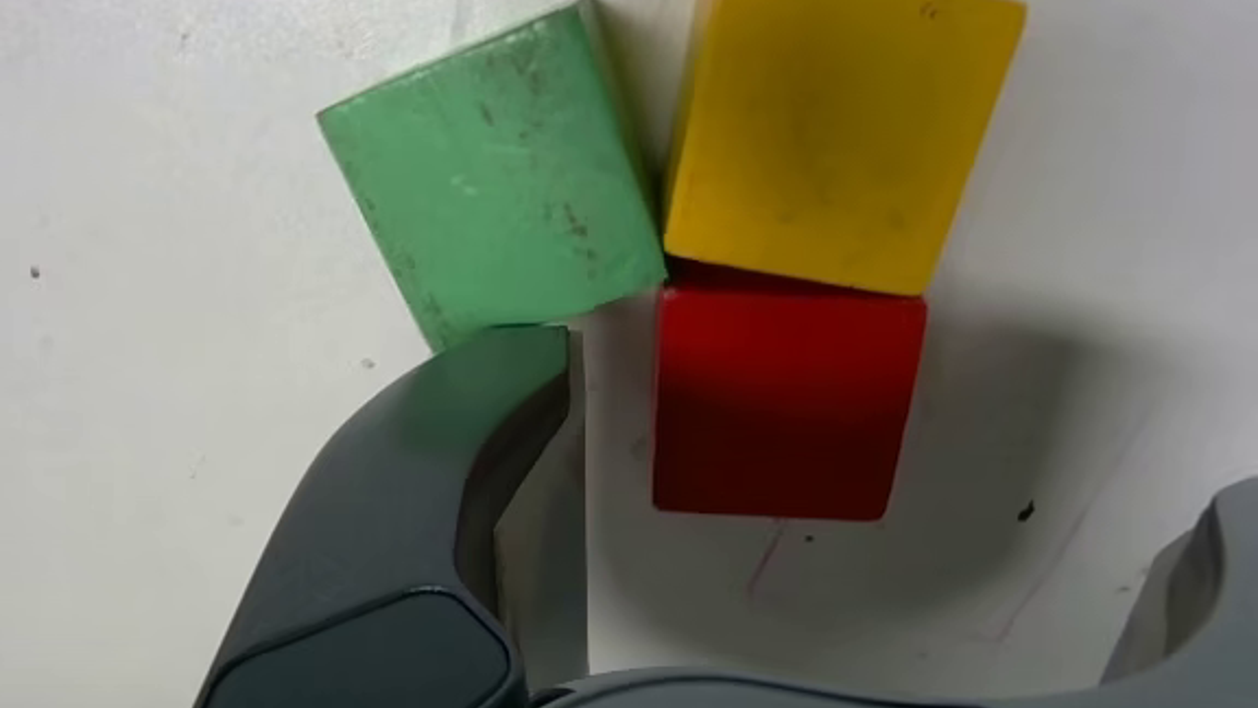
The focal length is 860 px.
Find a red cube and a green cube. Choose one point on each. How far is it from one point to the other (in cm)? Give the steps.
Red cube: at (778, 398), depth ≈ 13.6 cm
Green cube: at (496, 167), depth ≈ 12.3 cm
Difference in the image plane ≈ 5.5 cm
Depth difference = 13.6 - 12.3 = 1.3 cm
Distance = √(difference in the image plane² + depth difference²) = √(5.5² + 1.3²) = 5.7 cm
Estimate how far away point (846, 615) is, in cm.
20.6
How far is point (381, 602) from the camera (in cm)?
7.7
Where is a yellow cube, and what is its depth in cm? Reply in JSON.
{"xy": [844, 116], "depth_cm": 11.7}
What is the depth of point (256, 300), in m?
0.18
